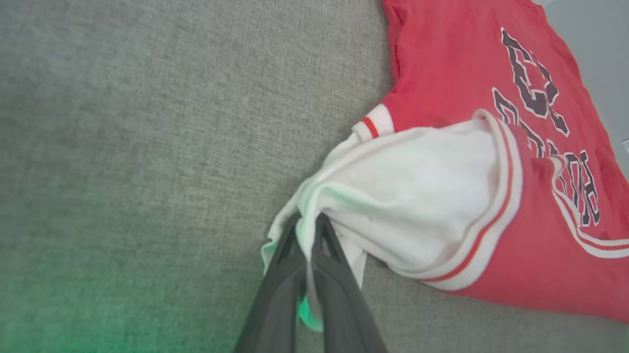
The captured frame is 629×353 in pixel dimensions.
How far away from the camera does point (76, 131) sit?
69 millimetres

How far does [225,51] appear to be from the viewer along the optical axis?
93 millimetres

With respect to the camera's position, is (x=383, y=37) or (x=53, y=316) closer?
(x=53, y=316)

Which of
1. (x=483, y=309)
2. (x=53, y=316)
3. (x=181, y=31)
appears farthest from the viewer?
(x=483, y=309)

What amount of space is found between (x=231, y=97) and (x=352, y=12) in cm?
7.8

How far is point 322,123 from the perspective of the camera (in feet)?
0.347

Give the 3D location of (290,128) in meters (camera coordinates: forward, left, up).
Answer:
(0.099, 0.009, 0.017)

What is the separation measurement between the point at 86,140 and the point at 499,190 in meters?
0.130

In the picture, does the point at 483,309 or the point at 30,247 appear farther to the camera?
the point at 483,309

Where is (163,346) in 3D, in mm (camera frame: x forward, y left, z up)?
(70, 39, -44)

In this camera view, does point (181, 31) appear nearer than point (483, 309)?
Yes

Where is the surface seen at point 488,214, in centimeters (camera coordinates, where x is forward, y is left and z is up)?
(9.5, -6.0, -1.3)

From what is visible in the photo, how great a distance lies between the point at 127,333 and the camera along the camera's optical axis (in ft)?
0.219

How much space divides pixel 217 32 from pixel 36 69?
2.03 inches

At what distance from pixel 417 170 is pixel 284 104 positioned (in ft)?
0.169

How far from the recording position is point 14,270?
0.059 metres

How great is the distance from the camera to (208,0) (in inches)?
3.74

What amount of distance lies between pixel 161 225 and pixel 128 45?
55 millimetres

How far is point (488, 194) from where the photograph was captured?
0.316 feet

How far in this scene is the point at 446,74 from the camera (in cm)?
14.4

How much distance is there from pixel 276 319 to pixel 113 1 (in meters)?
0.102

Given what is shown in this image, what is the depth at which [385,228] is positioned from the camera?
9.2 centimetres

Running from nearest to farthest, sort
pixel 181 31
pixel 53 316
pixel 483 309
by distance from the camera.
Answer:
pixel 53 316 → pixel 181 31 → pixel 483 309
